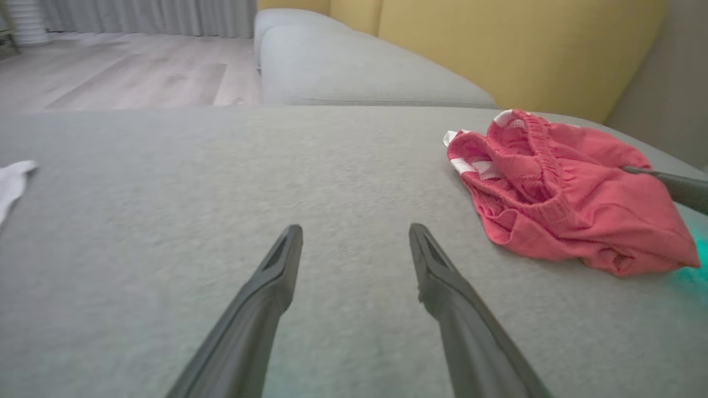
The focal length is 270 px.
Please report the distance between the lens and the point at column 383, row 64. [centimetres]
68.0 centimetres
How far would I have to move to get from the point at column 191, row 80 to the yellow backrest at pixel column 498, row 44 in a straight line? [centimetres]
164.4 centimetres
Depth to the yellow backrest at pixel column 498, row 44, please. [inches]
28.6 inches
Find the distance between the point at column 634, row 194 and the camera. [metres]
0.177 metres
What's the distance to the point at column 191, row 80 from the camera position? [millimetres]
1583 millimetres
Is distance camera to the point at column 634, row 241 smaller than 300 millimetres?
yep
